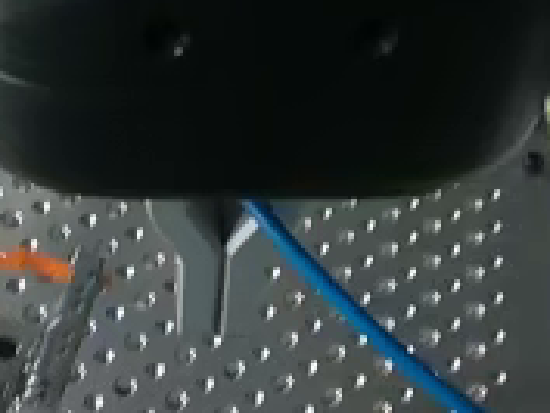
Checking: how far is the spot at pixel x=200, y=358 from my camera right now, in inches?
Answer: The spot at pixel x=200, y=358 sits 14.2 in from the camera.
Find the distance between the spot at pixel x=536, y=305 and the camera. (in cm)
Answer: Relative to the camera, the spot at pixel x=536, y=305 sits at a depth of 43.2 cm.
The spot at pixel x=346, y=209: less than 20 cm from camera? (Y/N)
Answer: N
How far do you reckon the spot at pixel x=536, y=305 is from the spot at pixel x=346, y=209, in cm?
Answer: A string stretched from the spot at pixel x=536, y=305 to the spot at pixel x=346, y=209 would measure 9.2 cm.
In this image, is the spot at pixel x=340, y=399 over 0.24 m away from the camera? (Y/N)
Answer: Y
